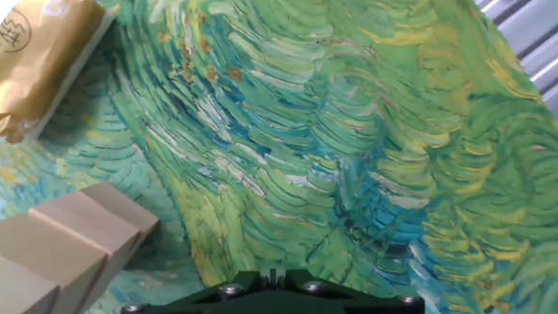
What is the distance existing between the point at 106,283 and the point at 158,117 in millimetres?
148

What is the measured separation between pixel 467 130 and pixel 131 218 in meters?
0.309

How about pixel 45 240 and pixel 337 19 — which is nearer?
pixel 45 240

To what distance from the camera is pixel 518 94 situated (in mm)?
399

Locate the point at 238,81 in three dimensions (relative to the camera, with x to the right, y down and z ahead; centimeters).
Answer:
(-3.7, -6.9, 39.0)

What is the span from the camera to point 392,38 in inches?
15.43

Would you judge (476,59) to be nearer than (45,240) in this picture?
No

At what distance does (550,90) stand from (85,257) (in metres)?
0.416

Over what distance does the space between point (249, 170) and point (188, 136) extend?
0.208 ft

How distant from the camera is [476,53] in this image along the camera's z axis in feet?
1.297

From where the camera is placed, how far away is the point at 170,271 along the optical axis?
39.8 cm

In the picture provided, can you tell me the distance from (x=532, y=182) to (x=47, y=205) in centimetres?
41.0

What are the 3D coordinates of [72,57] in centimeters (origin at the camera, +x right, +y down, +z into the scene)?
(-16.6, -8.0, 34.7)

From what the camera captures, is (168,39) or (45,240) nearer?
(45,240)

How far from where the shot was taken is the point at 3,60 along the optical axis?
12.79 inches

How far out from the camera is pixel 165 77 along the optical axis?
38.8 cm

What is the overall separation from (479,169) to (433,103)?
0.076 m

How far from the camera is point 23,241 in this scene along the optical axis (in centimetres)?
24.0

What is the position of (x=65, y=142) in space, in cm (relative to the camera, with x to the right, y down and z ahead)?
(-19.1, -1.3, 38.7)

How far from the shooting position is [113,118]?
15.22 inches

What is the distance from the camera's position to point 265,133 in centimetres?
39.4
